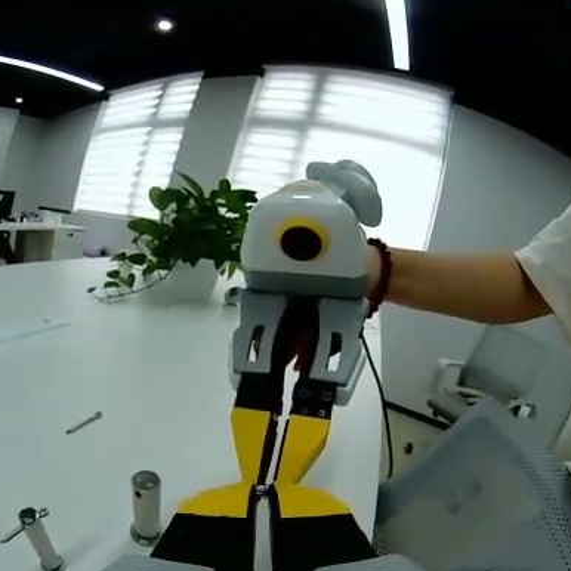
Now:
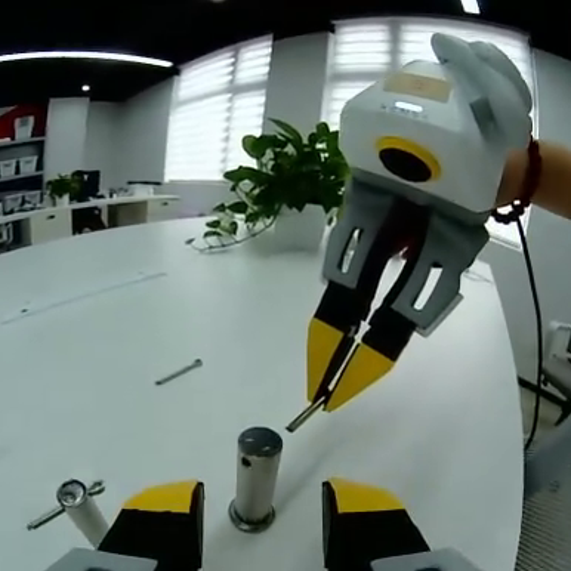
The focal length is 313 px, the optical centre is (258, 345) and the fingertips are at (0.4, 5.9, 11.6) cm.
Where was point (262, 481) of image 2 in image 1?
[150, 508]
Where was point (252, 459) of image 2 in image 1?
[142, 492]
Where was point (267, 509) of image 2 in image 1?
[156, 529]
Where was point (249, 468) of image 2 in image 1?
[141, 498]
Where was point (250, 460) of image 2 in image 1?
[141, 493]
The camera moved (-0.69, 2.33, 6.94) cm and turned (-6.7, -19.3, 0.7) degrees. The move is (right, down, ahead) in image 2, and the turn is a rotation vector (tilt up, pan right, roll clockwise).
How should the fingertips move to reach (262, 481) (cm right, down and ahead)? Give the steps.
Same point in image 1: (150, 508)
Lens distortion: too large to triangulate
Estimated depth ~ 13.2 cm
Right of the camera ~ 0.2 cm
Down from the camera ~ 6.1 cm
From the fingertips = (right, down, depth) - fingertips = (0.2, 6.1, 13.2) - (0.4, 5.9, 11.6) = (-0.2, 0.2, 1.6) cm
Is that point where the fingertips would close? no
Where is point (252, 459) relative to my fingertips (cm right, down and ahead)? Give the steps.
Same point in image 1: (142, 492)
Lens distortion: too large to triangulate
Estimated depth ~ 12.3 cm
Right of the camera ~ -0.2 cm
Down from the camera ~ 4.7 cm
From the fingertips = (right, down, depth) - fingertips = (-0.2, 4.7, 12.3) - (0.4, 5.9, 11.6) = (-0.6, -1.2, 0.7) cm
Is that point where the fingertips would close? maybe
